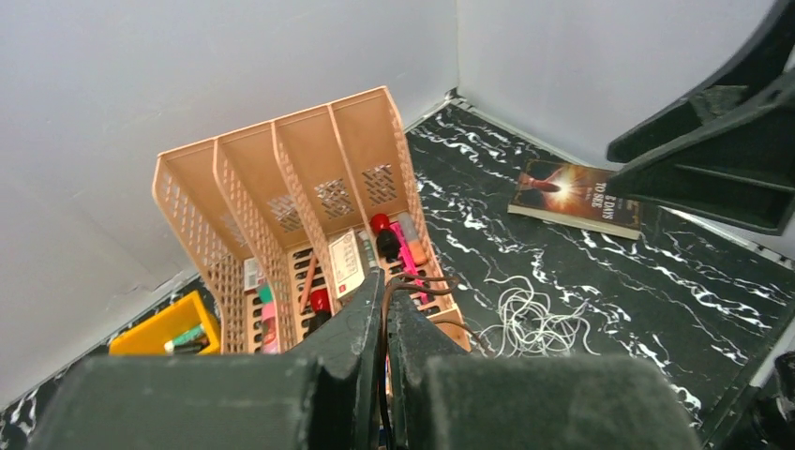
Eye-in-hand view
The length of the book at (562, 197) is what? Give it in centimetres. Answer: ~20.5cm
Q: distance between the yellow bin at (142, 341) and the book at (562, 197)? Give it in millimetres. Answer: ~731mm
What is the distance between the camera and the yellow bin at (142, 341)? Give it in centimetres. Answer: ~62.1cm
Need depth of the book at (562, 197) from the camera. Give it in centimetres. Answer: ~71.3cm
